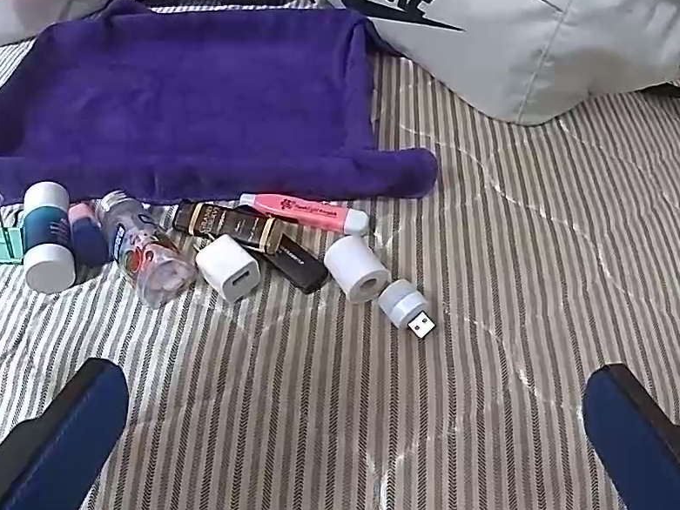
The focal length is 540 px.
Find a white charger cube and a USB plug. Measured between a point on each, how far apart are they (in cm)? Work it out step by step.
White charger cube: at (229, 269), depth ≈ 30.8 cm
USB plug: at (409, 308), depth ≈ 29.8 cm
Gap across the image ≈ 10.7 cm
Depth gap = 30.8 - 29.8 = 1.0 cm
Straight-line distance = sqrt(gap across the image^2 + depth gap^2) = sqrt(10.7^2 + 1.0^2) = 10.7 cm
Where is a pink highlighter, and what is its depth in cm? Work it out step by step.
Location: (305, 212)
Edges: (241, 199), (370, 225)
Apparent span = sqrt((370 - 241)^2 + (225 - 199)^2) = 132 px
Actual span ≈ 9.0 cm
Depth = focal length * actual span / apparent span = 540 * 9.0 / 132 = 36.8 cm
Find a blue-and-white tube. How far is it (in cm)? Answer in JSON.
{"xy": [48, 234], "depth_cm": 31.1}
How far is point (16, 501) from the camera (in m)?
0.061
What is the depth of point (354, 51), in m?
0.439
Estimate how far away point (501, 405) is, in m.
0.280
